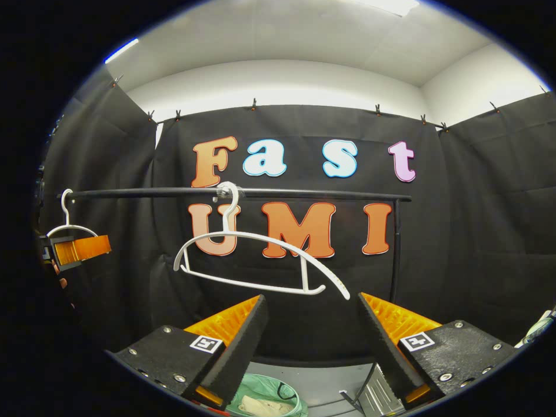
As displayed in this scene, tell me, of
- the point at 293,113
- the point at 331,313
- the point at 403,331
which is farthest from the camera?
the point at 293,113

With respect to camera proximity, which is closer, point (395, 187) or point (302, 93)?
point (395, 187)

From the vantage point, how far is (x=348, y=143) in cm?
97.4

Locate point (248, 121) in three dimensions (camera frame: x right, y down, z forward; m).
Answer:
(-0.215, -0.640, 1.092)

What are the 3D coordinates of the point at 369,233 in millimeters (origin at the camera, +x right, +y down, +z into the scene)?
(492, 153, 911)

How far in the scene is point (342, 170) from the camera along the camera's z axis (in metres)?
0.966

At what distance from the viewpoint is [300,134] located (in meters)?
1.021

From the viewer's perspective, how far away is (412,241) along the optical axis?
2.882 ft

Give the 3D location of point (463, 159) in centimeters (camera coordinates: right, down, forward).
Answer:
(125.6, -41.7, 75.9)

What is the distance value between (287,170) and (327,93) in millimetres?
762

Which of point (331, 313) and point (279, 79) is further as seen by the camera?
point (279, 79)

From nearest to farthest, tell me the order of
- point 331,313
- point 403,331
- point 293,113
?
point 403,331, point 331,313, point 293,113

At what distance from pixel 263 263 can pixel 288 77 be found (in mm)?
1499

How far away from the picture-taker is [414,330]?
0.063 meters

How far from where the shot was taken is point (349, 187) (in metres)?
0.959

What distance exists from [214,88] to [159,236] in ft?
4.333

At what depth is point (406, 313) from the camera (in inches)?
3.24

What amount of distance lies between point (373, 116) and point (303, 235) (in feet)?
3.282

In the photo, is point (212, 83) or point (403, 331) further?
point (212, 83)

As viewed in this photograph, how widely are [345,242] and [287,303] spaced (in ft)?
1.707

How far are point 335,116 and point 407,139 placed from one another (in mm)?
519

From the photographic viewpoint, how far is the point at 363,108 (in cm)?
102.1

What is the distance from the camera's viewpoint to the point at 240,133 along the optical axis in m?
1.087
